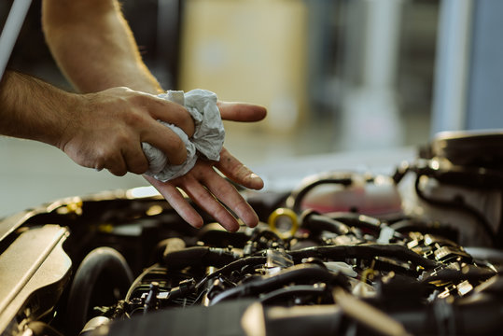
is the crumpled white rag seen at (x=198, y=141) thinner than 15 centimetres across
Yes
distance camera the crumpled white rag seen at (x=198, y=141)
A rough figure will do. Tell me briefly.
The camera sees the crumpled white rag seen at (x=198, y=141) at a depth of 0.90 metres.
